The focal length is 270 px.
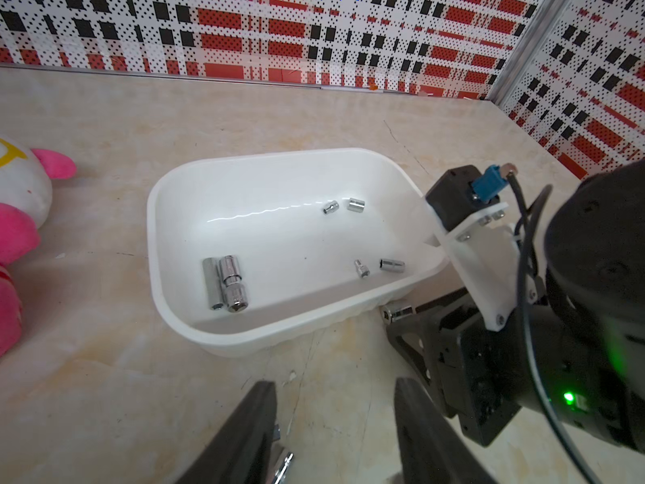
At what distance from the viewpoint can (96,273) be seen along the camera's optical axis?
0.787 ft

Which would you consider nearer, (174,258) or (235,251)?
(174,258)

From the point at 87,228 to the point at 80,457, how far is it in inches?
6.98

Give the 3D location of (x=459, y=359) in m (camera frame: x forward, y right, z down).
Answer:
(0.154, 0.079, 0.063)

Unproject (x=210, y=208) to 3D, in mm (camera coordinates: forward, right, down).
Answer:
(276, -111, -32)

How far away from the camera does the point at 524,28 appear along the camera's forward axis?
2.035 ft

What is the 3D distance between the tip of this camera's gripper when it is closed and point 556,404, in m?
0.124

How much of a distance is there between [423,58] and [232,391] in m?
0.712

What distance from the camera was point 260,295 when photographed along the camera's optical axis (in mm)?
252

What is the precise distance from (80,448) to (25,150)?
21.3 centimetres

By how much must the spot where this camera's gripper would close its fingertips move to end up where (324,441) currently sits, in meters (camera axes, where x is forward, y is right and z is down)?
(0.102, -0.003, 0.086)

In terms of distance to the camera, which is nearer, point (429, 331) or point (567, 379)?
point (567, 379)

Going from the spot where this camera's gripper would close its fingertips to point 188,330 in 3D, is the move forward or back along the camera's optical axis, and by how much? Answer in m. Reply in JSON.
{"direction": "forward", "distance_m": 0.065}

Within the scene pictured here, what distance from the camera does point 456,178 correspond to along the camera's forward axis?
0.563ft

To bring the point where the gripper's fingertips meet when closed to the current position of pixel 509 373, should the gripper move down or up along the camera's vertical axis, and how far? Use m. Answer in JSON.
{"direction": "down", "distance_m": 0.021}

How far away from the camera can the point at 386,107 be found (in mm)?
542

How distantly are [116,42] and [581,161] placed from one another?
0.926 m

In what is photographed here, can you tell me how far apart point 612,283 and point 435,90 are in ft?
2.406

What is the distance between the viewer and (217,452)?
0.064 m

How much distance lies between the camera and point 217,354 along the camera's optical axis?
0.214 meters

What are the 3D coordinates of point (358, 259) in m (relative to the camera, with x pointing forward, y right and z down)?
(0.294, 0.040, 0.018)

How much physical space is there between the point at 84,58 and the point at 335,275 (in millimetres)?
534

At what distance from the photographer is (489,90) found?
0.708 m

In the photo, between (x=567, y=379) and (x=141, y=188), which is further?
(x=141, y=188)

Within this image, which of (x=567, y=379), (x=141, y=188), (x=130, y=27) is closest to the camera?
(x=567, y=379)

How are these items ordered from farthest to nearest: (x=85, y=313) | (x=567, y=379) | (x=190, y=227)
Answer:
(x=190, y=227), (x=85, y=313), (x=567, y=379)

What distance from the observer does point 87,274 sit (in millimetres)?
238
